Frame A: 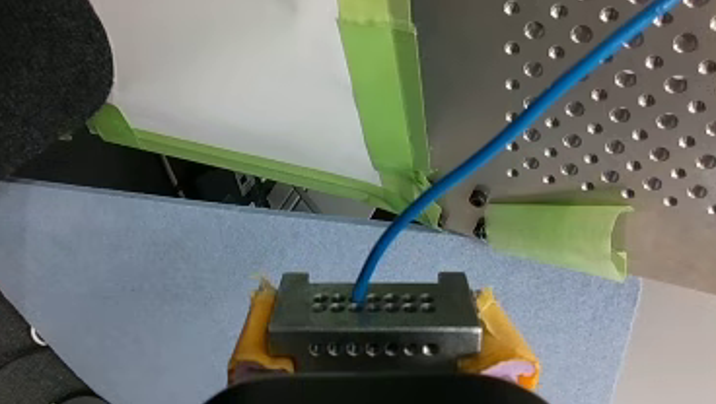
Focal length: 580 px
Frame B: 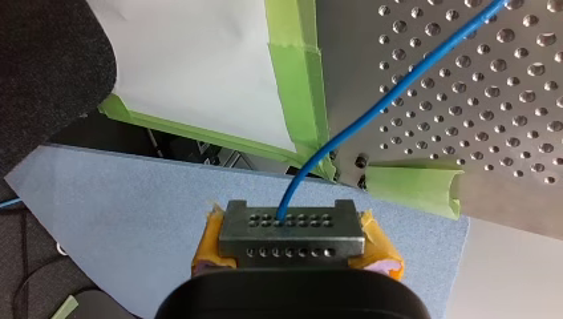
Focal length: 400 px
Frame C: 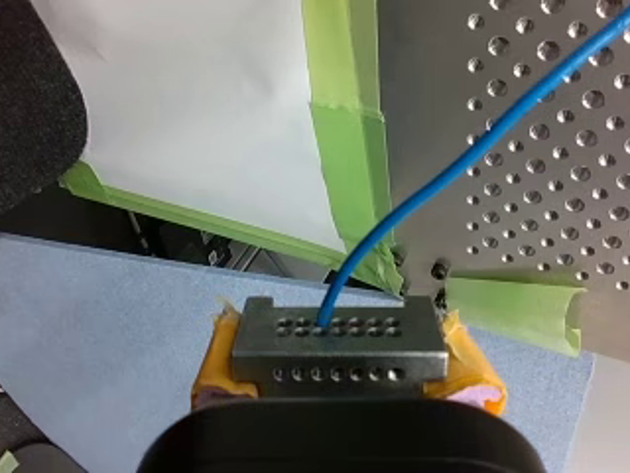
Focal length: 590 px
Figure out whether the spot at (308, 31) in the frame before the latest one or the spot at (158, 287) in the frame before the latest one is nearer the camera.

spot at (308, 31) in the frame before the latest one

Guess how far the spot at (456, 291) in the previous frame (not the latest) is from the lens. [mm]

465

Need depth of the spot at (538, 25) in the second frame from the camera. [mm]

216

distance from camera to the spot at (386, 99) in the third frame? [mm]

299

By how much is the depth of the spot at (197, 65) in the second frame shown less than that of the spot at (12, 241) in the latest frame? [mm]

144

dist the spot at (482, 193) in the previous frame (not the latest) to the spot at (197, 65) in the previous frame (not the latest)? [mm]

275

